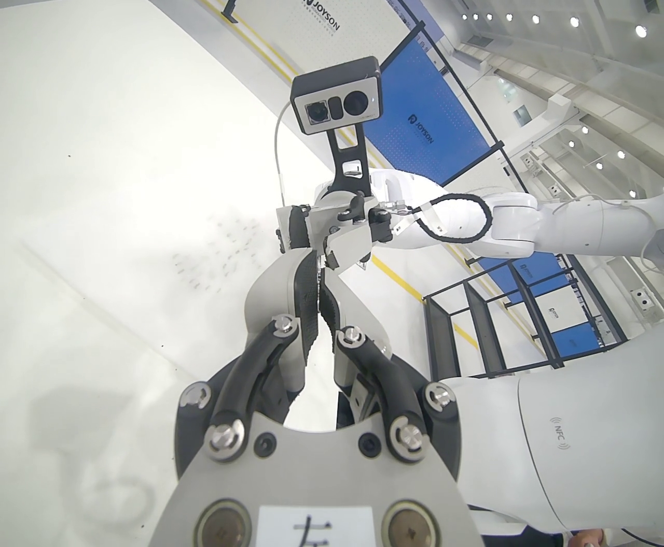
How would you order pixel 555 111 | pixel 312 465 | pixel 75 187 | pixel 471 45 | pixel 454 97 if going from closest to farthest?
pixel 312 465
pixel 75 187
pixel 454 97
pixel 555 111
pixel 471 45

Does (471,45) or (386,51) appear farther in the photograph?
(471,45)

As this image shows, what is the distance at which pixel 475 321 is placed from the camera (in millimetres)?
1828

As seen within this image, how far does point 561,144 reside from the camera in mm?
4335

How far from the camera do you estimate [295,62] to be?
2.40 metres

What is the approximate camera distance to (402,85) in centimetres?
240.3

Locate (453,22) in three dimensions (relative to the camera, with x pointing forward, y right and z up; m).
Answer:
(4.626, 2.665, 5.143)

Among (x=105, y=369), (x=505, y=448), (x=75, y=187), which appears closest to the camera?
(x=105, y=369)

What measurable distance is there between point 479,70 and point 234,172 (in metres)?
6.53

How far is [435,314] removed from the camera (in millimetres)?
2217

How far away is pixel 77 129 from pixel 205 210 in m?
0.15

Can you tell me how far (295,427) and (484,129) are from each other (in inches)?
133.14

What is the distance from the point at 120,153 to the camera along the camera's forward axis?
261 millimetres

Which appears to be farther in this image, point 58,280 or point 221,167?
point 221,167

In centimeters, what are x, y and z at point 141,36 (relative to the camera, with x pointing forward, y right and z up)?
(35.4, -29.0, 37.8)

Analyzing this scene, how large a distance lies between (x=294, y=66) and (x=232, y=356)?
3096 mm

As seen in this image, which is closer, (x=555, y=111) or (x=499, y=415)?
(x=499, y=415)

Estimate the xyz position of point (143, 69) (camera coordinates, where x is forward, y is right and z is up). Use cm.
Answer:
(33.2, -26.0, 29.6)

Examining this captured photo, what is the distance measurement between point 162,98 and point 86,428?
1.328ft

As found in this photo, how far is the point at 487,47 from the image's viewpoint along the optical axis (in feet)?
15.34

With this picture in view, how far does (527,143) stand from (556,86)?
1.23 metres

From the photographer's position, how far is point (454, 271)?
3434 mm

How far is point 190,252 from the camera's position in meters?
0.27
